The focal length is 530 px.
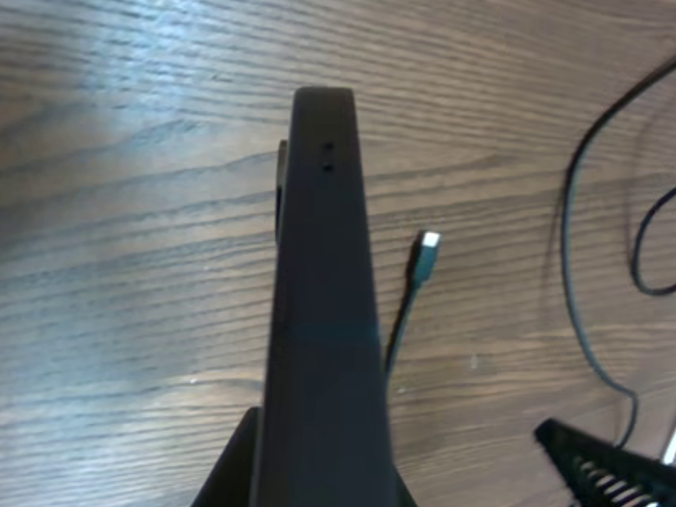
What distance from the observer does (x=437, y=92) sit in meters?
0.267

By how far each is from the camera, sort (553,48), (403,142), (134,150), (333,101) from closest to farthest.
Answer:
(333,101), (134,150), (403,142), (553,48)

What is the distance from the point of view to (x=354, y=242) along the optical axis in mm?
83

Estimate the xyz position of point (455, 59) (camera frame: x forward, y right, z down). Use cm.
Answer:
(26.6, 5.7, -9.6)

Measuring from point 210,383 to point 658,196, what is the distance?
34.5 cm

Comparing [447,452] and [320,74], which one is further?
[447,452]

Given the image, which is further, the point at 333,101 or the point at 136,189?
the point at 136,189

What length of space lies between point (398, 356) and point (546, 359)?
0.474ft

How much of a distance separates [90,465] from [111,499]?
0.085 feet

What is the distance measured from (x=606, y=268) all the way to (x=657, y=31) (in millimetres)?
159

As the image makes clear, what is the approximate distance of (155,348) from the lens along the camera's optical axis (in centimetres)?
23.5

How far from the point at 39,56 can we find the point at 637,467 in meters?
0.301

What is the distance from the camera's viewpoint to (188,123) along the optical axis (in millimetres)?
208

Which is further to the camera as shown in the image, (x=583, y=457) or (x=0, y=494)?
(x=583, y=457)

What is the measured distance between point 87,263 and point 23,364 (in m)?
0.050

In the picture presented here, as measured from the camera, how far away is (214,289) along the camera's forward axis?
241mm

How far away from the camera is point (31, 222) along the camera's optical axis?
0.190m

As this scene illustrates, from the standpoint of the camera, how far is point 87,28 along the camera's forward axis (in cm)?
17.8

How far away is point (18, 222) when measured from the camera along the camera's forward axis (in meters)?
0.188

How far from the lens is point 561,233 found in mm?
351

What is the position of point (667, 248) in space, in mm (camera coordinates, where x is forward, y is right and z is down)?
(435, 255, -4)

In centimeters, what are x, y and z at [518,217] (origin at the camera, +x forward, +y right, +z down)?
(33.2, 10.9, -2.2)

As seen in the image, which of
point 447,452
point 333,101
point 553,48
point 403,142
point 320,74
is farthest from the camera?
point 447,452
